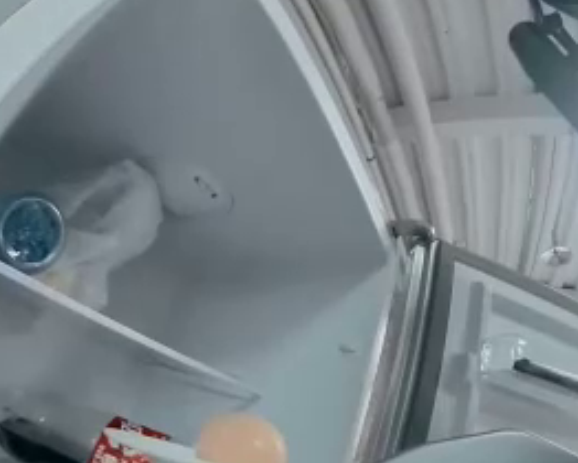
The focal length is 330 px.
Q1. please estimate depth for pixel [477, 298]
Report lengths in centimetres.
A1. 38.1

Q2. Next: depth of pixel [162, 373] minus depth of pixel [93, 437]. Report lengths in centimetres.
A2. 23.0

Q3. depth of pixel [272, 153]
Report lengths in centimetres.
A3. 34.9

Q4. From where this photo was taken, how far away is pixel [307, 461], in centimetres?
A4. 33.9

